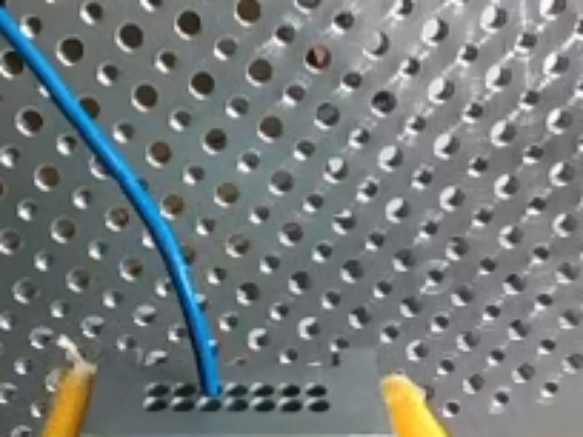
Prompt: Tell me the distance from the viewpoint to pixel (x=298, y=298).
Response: 32.5 cm.

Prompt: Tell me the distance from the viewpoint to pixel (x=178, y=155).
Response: 30.0 cm.

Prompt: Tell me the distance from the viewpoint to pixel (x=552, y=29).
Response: 30.4 cm.

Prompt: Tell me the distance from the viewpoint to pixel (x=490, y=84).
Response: 30.8 cm.

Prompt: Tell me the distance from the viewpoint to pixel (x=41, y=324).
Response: 31.5 cm.

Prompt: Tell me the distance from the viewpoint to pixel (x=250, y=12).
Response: 29.0 cm.

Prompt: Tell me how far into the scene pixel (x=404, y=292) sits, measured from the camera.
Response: 33.0 cm.

